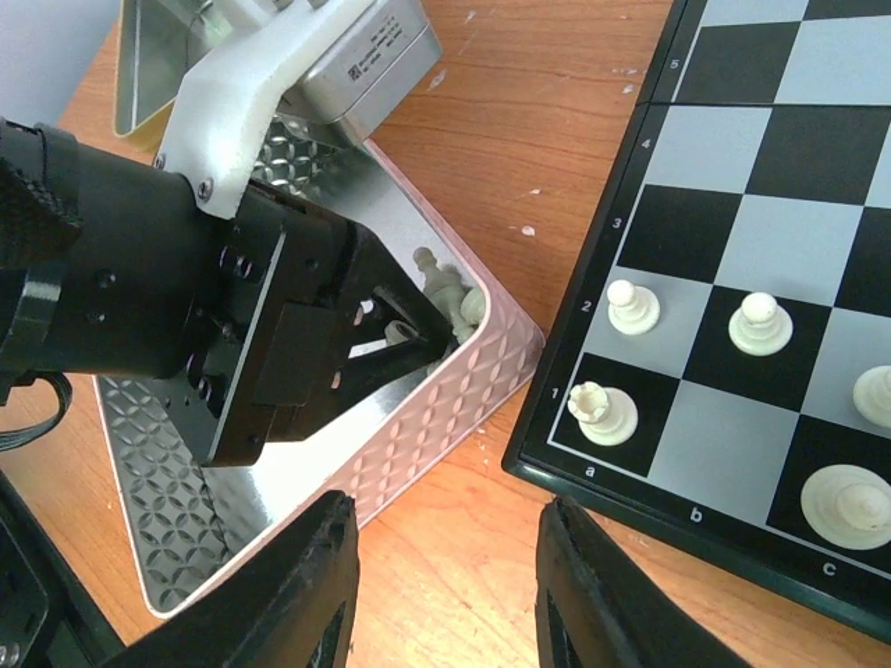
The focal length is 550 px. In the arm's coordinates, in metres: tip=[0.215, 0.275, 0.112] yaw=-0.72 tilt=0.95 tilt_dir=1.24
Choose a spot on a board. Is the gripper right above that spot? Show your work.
Board: pixel (749, 181)
Going straight down, the gripper lands at: (587, 527)
Error right in the picture ~ 0.063 m
Error up in the picture ~ 0.101 m
Picture right, in the arm's axes = (cos(yaw), sin(yaw)) = (cos(-0.72), sin(-0.72)) = (0.752, -0.659)
Picture up, in the arm's axes = (-sin(yaw), cos(yaw)) = (0.659, 0.752)
Move = error right * picture right + error up * picture up = 0.063 * (0.752, -0.659) + 0.101 * (0.659, 0.752) = (0.114, 0.034) m
Goal = tip + move = (0.215, 0.275) + (0.114, 0.034) = (0.329, 0.309) m
Distance to move = sqrt(0.114**2 + 0.034**2) = 0.119 m
Lined up (within 0.02 m)? 0.119 >= 0.02, so no
